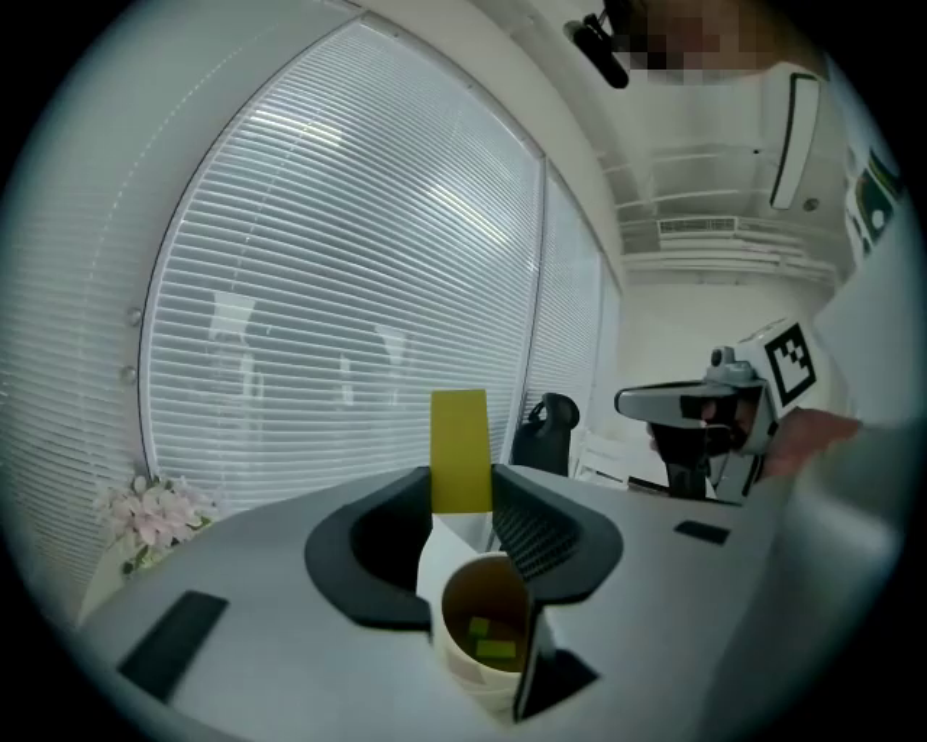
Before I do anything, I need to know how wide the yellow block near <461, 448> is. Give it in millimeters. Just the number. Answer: 31
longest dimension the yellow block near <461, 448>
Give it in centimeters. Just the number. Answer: 6.4
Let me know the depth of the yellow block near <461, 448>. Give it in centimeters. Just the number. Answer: 10.8
